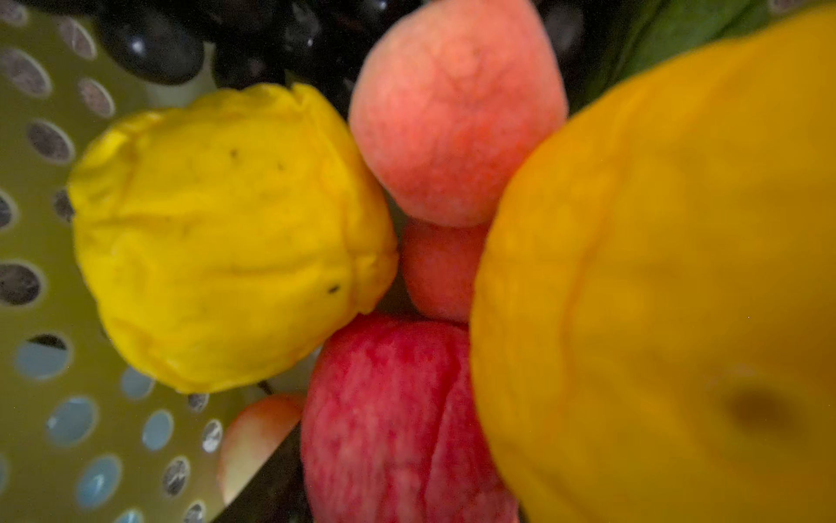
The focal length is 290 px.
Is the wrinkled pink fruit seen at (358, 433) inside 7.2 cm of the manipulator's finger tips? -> Yes.
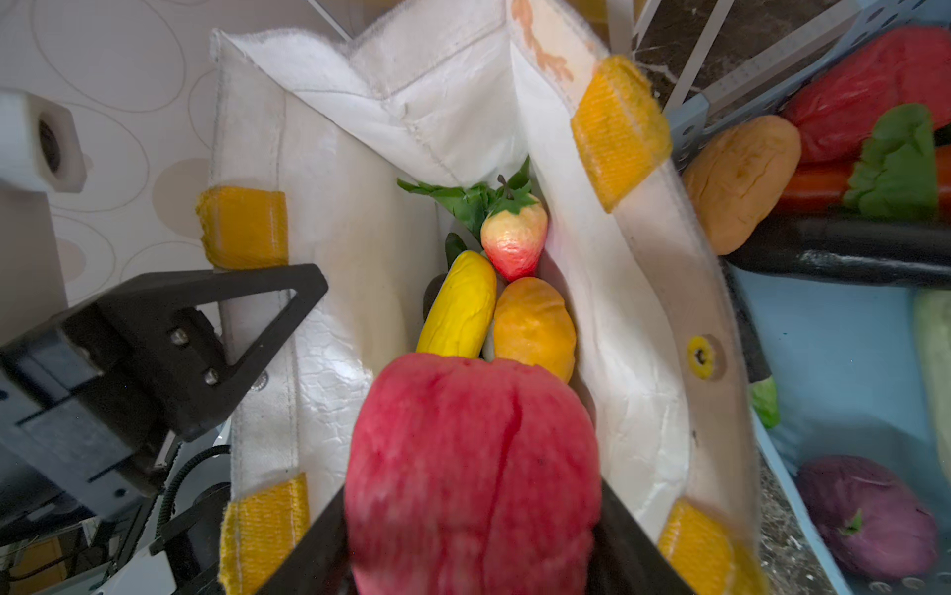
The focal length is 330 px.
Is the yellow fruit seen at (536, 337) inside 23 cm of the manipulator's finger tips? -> Yes.
